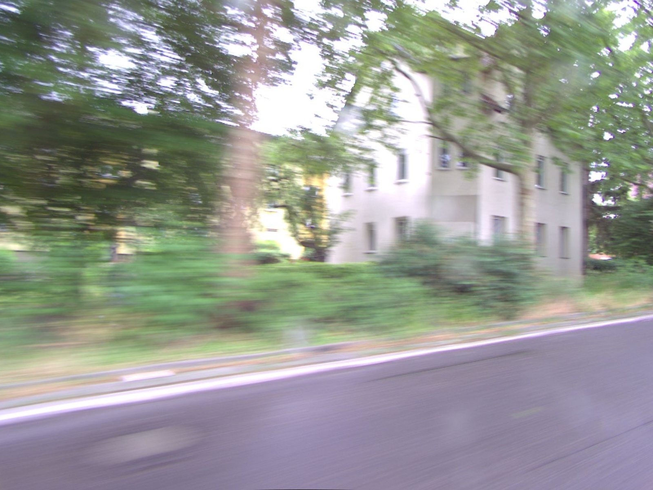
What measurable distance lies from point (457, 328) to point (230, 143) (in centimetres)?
485

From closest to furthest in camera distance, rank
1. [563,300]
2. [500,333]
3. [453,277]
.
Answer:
[500,333]
[453,277]
[563,300]

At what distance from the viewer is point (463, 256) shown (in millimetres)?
8057

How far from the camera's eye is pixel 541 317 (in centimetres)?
846

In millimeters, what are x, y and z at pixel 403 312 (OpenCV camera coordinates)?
(1469, 1247, 7827)

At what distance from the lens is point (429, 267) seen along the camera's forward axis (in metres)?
8.24

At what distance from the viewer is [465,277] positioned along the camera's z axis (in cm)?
779

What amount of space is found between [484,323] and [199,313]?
5059 mm

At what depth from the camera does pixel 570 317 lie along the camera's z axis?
850 centimetres

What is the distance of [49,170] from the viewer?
9.55m

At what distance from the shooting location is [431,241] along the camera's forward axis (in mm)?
9278

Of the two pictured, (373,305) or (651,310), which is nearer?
(373,305)

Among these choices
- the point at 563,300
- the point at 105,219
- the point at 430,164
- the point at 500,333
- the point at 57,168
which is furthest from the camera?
the point at 430,164

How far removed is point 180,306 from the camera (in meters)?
4.97

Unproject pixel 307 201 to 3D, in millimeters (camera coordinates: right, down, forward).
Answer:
(-993, -2101, 20162)

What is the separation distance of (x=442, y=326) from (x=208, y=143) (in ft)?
17.0

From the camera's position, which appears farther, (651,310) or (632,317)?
(651,310)

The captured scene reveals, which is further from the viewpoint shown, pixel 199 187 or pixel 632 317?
pixel 199 187

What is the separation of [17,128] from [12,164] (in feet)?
15.3

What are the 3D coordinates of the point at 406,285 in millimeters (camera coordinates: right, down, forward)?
(1416, 693, 7239)

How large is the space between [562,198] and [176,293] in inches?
865

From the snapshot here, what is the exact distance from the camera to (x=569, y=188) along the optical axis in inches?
862

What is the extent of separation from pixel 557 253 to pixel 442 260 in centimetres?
1610
